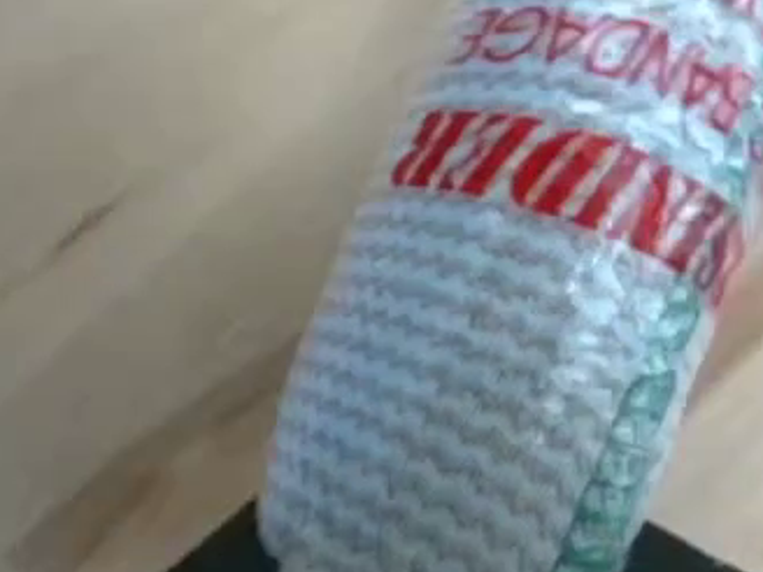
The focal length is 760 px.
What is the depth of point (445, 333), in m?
0.072
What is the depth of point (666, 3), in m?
0.071
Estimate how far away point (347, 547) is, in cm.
7.3
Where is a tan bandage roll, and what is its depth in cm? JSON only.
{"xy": [538, 338], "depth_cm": 7.0}
